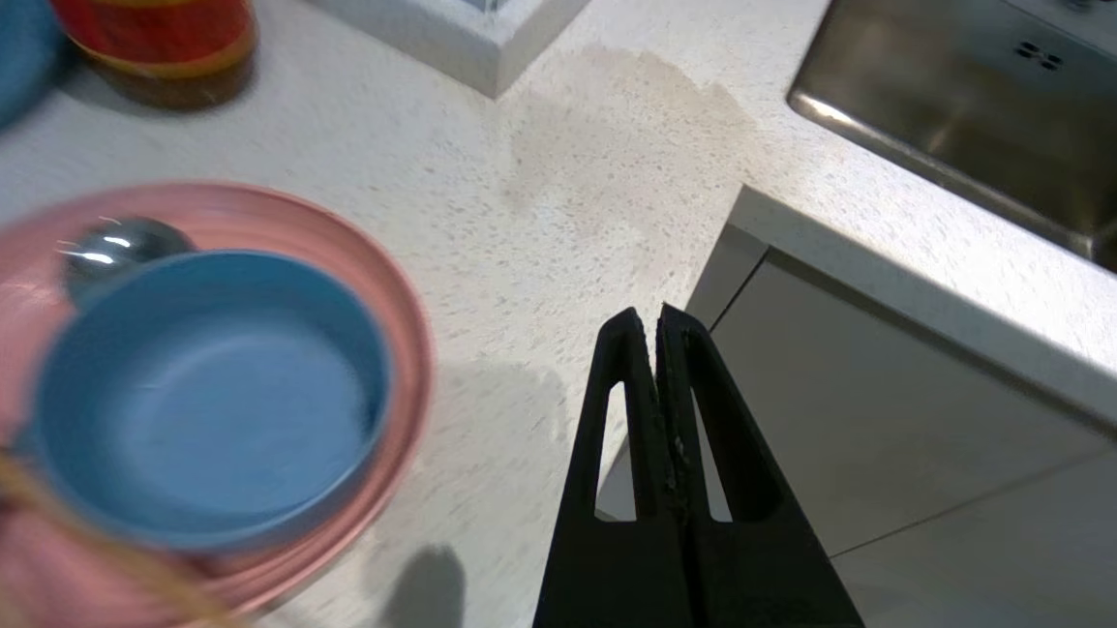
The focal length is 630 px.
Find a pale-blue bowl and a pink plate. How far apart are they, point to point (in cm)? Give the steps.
Pale-blue bowl: pixel (212, 397), depth ~ 26.2 cm
Pink plate: pixel (256, 576), depth ~ 24.3 cm
Gap in the image plane ~ 7.4 cm
Depth gap = 26.2 - 24.3 = 1.9 cm
Total distance = sqrt(gap in the image plane**2 + depth gap**2) = sqrt(7.4**2 + 1.9**2) = 7.6 cm
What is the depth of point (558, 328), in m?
0.338
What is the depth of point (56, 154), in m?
0.335
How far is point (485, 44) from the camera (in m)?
0.392
